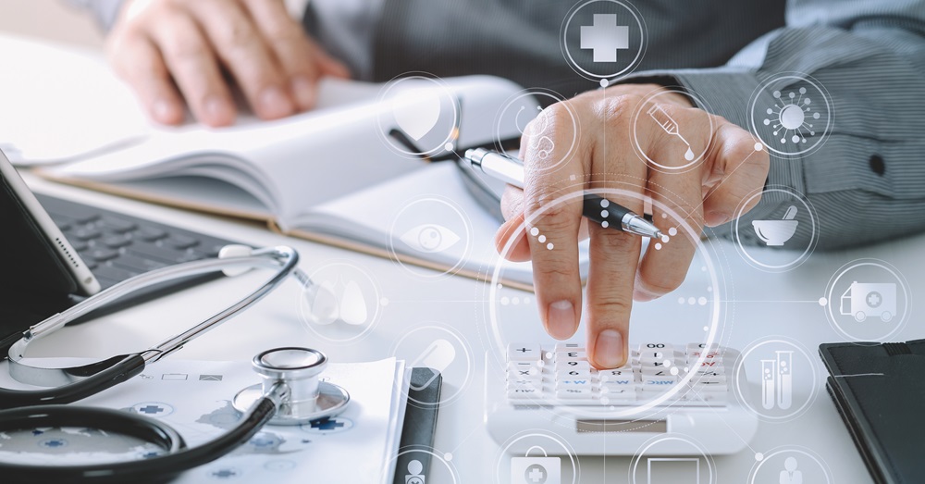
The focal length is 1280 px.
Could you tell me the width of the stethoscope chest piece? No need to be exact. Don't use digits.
four centimetres
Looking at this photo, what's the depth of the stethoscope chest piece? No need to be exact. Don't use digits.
fifty-three centimetres
